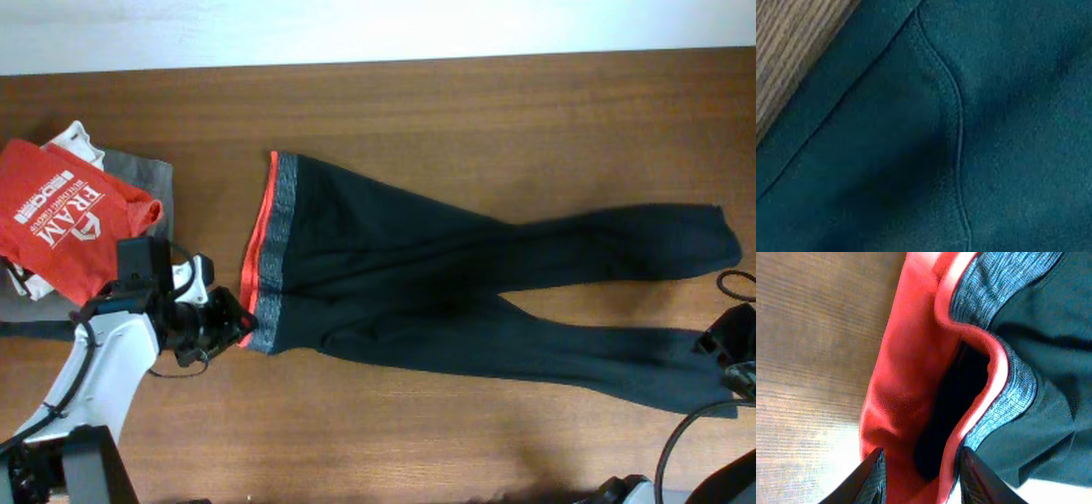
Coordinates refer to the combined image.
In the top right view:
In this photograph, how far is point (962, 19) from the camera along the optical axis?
0.17 metres

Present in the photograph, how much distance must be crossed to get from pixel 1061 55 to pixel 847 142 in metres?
0.09

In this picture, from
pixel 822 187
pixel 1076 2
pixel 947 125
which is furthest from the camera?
pixel 822 187

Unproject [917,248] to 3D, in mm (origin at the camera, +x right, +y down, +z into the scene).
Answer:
(-2, 48, 205)

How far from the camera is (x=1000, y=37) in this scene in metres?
0.16

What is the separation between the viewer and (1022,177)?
0.595 ft

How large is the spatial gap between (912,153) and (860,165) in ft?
0.07

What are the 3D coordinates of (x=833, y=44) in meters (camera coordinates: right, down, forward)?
(-0.030, -0.028, 0.182)

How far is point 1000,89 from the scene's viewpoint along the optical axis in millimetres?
171

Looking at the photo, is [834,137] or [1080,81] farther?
[834,137]

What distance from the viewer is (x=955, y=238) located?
0.20m

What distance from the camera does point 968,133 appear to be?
0.18 m

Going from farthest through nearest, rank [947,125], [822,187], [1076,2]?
1. [822,187]
2. [947,125]
3. [1076,2]

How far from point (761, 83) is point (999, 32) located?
0.09m

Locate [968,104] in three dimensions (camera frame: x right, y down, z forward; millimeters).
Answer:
(16, -7, 177)

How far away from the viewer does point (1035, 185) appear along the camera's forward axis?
0.18 metres

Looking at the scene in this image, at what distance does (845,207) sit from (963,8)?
0.308ft

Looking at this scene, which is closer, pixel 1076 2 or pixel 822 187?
pixel 1076 2

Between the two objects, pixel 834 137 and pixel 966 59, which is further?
pixel 834 137

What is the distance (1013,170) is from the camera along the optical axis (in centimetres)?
18.1

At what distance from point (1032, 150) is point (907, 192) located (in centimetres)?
5.1

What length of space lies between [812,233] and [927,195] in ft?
0.18

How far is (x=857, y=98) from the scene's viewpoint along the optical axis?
188mm
